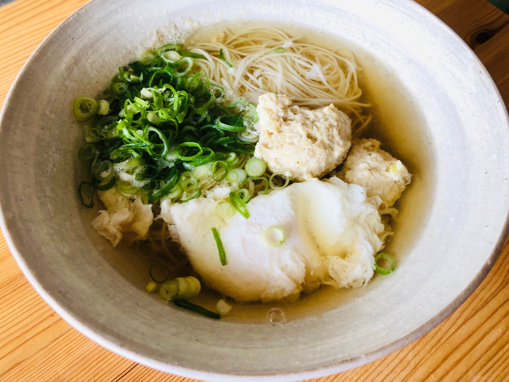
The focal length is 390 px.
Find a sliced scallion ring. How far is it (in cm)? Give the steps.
Position in the image: (219, 246)
Edges: (213, 227), (224, 264)
Size in the image = sqrt((224 - 213)**2 + (264 - 227)**2) = 39 px
Real size ~ 1.5 cm
Distance = focal length * real size / size in the image = 390 * 1.5 / 39 = 15.0 cm
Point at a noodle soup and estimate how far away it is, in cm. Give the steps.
Position in the image: (197, 180)
Edges: (93, 224), (401, 94)
Size in the image = sqrt((401 - 93)**2 + (224 - 94)**2) = 334 px
Real size ~ 14.3 cm
Distance = focal length * real size / size in the image = 390 * 14.3 / 334 = 16.7 cm
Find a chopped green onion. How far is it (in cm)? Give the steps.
Position in the image: (163, 129)
Edges: (85, 138), (256, 117)
Size in the image = sqrt((256 - 85)**2 + (138 - 117)**2) = 172 px
Real size ~ 7.2 cm
Distance = focal length * real size / size in the image = 390 * 7.2 / 172 = 16.3 cm
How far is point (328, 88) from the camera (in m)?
0.190
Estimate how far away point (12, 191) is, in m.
0.129
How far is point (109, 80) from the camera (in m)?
0.170
